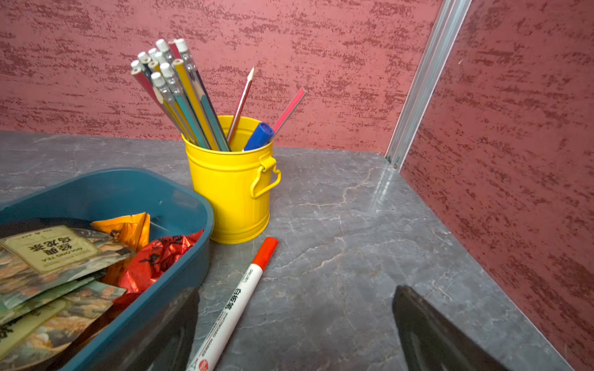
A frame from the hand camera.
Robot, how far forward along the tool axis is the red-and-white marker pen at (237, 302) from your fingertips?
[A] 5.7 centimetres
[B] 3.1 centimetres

A

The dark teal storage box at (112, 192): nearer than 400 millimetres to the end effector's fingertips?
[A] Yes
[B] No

A

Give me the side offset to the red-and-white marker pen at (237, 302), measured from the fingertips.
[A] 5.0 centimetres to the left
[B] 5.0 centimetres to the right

A

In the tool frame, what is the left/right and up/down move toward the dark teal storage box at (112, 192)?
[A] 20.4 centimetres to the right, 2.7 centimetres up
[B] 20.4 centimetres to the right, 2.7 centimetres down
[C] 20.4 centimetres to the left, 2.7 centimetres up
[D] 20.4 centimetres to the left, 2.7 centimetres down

D

